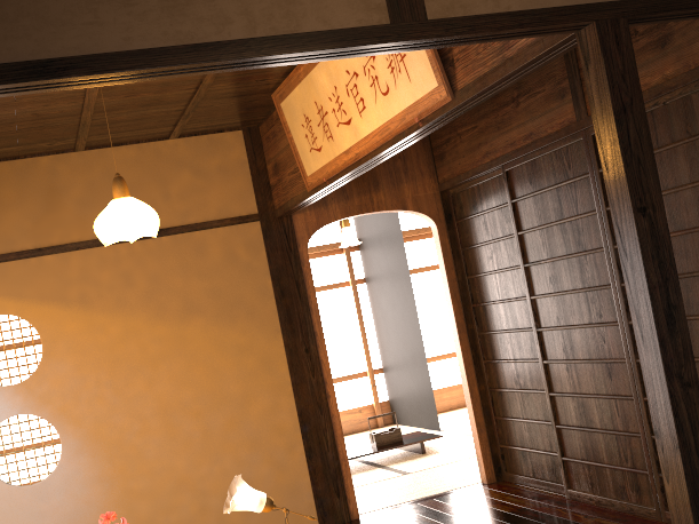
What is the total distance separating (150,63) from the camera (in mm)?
2441

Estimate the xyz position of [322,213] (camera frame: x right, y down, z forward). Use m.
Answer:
(-0.18, -0.31, 6.62)

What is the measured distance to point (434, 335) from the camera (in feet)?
52.1

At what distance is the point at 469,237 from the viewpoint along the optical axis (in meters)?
6.72

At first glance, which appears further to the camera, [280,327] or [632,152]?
[280,327]

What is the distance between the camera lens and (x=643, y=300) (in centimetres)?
282

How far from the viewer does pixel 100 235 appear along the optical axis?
5.97 metres

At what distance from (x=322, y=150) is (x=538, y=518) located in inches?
92.2

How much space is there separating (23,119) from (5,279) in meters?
1.20

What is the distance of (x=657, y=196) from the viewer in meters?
2.83

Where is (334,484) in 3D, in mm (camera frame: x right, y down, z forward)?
(-95, 1425, 6449)

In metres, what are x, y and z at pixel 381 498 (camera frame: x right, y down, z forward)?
(0.22, 1.65, 7.02)

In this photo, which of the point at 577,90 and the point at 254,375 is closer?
the point at 577,90

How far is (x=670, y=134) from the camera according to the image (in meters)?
4.47

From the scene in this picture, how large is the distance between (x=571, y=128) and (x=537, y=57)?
2.09 m

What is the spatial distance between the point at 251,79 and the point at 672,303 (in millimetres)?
3042

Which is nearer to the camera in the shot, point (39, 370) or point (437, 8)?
point (437, 8)

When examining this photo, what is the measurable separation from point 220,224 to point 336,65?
201 centimetres

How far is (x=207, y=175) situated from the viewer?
21.0ft

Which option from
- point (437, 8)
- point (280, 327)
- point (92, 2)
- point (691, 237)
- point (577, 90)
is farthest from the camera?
point (280, 327)

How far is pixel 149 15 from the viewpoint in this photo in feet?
8.07

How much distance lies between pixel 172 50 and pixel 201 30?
94mm

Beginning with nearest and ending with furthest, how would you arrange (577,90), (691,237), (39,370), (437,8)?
(437,8)
(691,237)
(577,90)
(39,370)
